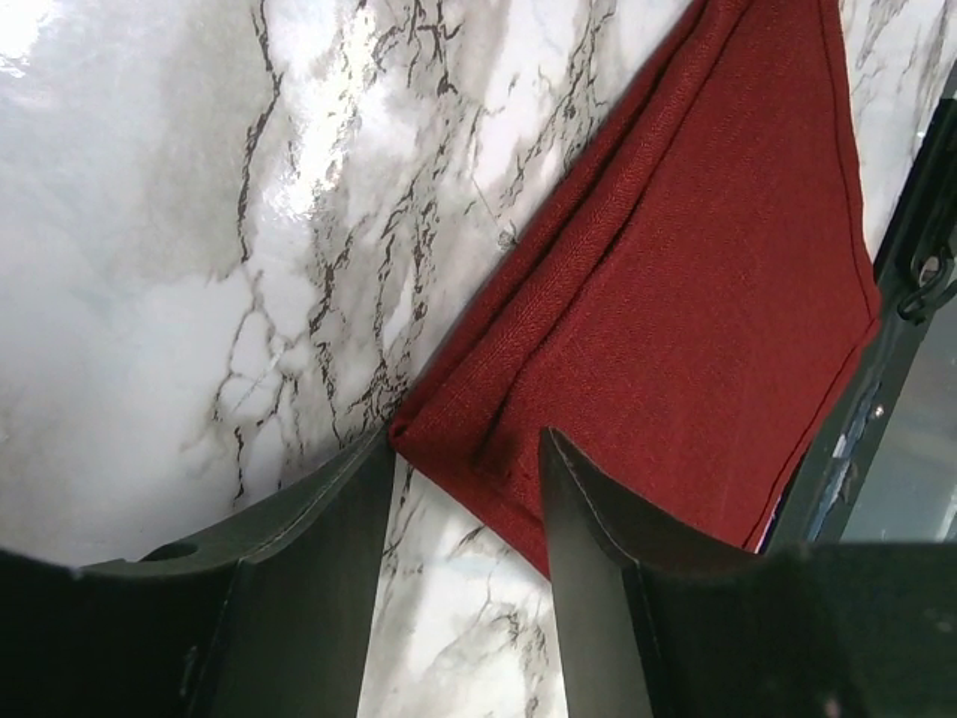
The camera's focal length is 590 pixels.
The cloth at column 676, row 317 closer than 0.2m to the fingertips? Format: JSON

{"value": true}

